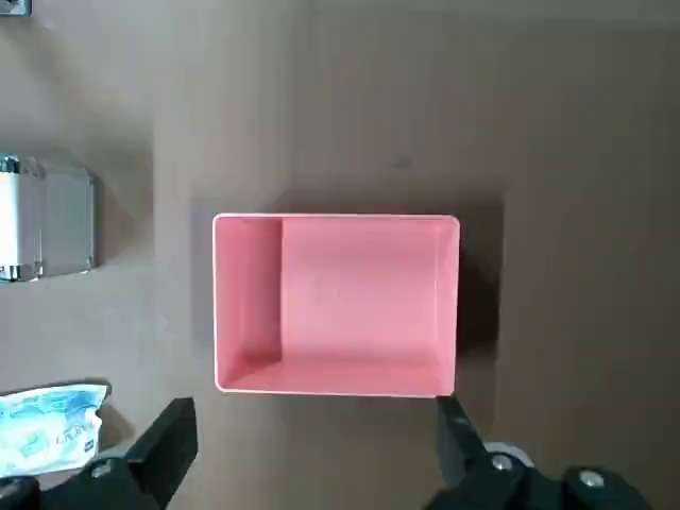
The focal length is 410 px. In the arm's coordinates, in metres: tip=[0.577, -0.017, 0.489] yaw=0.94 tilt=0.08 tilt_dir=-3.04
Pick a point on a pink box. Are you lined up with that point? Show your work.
Pink box: pixel (337, 308)
Where the gripper would land: (352, 280)
Gap right in the picture ≈ -0.021 m
Gap up in the picture ≈ -0.040 m
Picture right, in the arm's axes = (cos(yaw), sin(yaw)) = (cos(0.94), sin(0.94)) = (0.590, 0.808)
Picture up, in the arm's axes = (-sin(yaw), cos(yaw)) = (-0.808, 0.590)
Move = gap right · picture right + gap up · picture up = -0.021 · (0.590, 0.808) + (-0.040) · (-0.808, 0.590) = (0.020, -0.041) m
Target = tip + move = (0.577, -0.017) + (0.020, -0.041) = (0.597, -0.058) m
Distance to move = √(0.020² + (-0.041)²) = 0.046 m
Lined up (within 0.02 m)? 0.046 ≥ 0.02, so no
